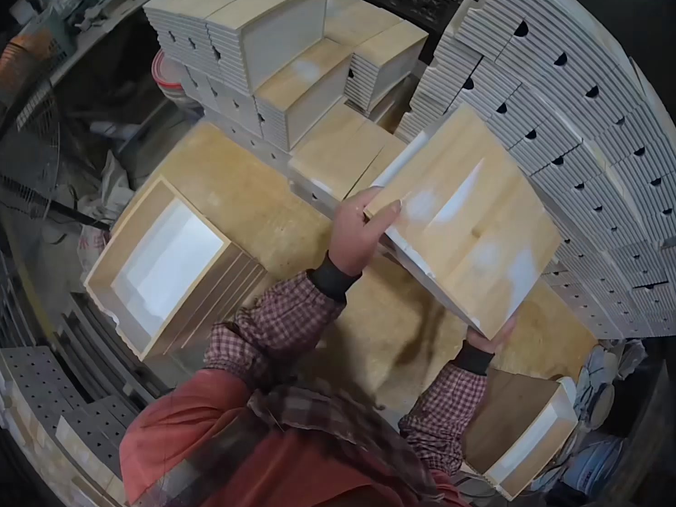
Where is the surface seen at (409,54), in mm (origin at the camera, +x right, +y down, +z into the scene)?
(151, -406, 457)

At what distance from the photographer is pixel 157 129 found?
122.0 centimetres

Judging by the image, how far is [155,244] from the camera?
0.338 m

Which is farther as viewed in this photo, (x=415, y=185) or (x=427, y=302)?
(x=427, y=302)

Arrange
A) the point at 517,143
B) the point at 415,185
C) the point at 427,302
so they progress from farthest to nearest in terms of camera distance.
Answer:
1. the point at 427,302
2. the point at 517,143
3. the point at 415,185

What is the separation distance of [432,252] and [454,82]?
0.274 meters

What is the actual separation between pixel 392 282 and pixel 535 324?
17.14 inches

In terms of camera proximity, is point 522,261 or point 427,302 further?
point 427,302

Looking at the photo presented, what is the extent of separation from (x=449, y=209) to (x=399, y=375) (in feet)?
1.430

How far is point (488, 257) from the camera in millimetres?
312

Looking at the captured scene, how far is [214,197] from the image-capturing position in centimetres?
59.8

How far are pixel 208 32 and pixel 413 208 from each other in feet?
1.163

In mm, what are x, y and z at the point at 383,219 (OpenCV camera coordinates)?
(45, -33, 274)

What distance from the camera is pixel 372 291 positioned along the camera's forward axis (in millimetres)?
617

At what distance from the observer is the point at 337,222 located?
0.987 ft

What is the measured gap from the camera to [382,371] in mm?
583

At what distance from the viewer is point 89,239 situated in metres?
0.897

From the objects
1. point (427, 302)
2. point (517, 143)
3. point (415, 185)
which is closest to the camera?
point (415, 185)

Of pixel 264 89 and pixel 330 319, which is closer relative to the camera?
pixel 330 319

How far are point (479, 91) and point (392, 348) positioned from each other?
0.532 metres

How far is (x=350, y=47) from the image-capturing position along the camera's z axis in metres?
0.404

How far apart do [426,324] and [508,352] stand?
10.83 inches

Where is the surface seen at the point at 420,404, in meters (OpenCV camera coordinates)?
(0.127, 0.233, 0.374)
